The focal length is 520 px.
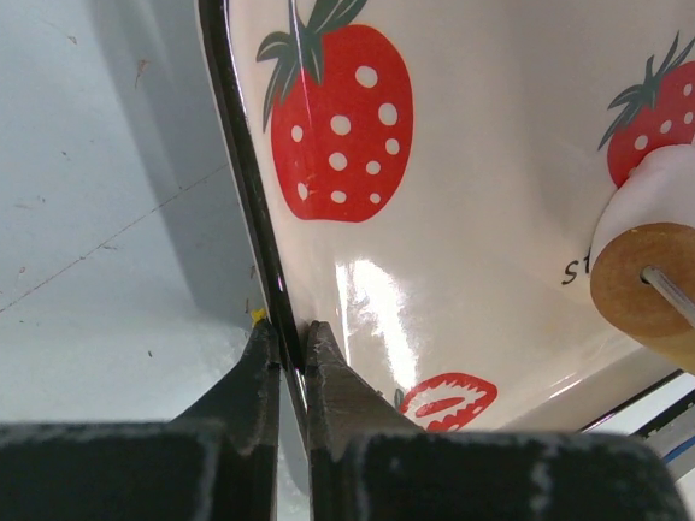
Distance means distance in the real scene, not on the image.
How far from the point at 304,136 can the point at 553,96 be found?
0.260 feet

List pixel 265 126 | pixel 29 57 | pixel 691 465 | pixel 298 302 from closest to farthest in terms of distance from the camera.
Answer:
pixel 29 57, pixel 265 126, pixel 298 302, pixel 691 465

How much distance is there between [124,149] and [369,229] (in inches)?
2.68

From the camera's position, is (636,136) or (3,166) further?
(636,136)

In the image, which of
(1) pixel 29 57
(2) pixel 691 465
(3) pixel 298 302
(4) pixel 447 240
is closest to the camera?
(1) pixel 29 57

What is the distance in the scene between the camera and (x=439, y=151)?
0.145 m

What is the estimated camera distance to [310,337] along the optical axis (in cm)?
12.7

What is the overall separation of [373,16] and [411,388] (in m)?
0.129

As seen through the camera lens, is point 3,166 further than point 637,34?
No

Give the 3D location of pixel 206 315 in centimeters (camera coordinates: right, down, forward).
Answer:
(-3.9, 1.5, 14.1)

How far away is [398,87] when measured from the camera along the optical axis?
12.9cm

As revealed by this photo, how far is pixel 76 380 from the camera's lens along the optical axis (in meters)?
0.130

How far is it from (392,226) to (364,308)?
0.092 ft

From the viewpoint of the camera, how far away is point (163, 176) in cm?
11.6

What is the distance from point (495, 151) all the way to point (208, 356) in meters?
0.103

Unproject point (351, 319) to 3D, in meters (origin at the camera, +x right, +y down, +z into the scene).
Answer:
(0.001, 0.018, 0.162)

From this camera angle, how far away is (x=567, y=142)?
169 mm

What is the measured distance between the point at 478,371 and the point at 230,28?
0.520 ft

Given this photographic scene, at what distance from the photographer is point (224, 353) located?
0.495 ft

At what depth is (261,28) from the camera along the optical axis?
0.105 meters

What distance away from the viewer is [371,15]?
11.6 centimetres

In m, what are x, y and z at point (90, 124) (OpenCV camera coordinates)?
(-0.053, -0.028, 0.103)

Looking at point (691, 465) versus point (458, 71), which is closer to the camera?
point (458, 71)
